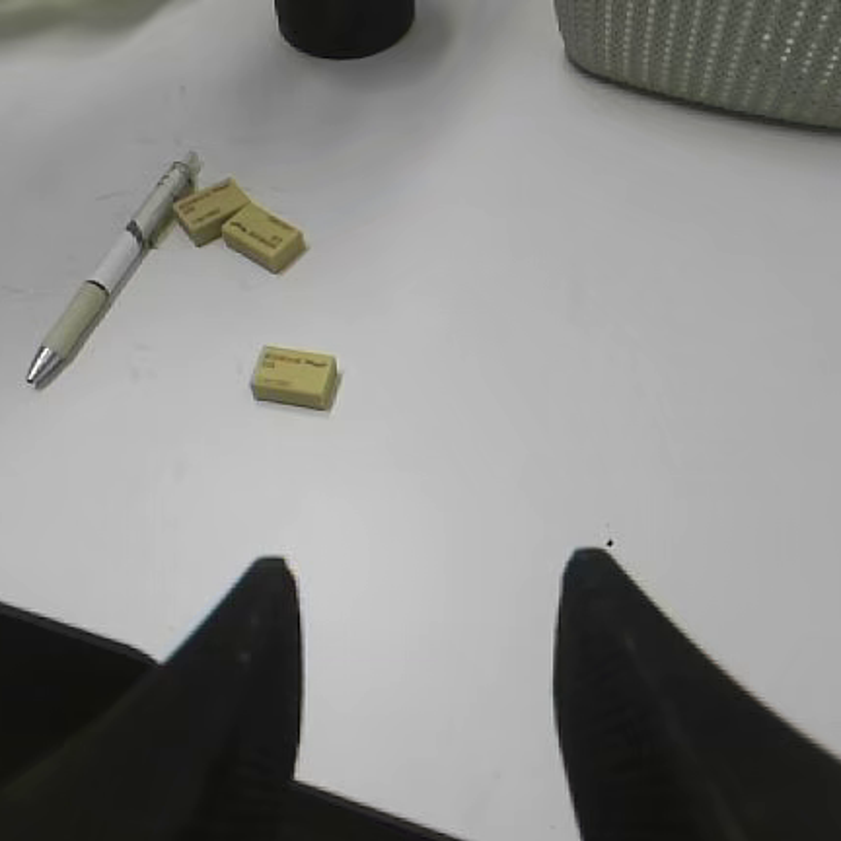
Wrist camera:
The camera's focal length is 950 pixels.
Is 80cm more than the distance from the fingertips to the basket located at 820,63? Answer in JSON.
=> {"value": true}
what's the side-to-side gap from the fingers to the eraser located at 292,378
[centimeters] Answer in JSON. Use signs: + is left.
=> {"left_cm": 5.1}
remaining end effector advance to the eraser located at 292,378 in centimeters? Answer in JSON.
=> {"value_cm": 25.1}
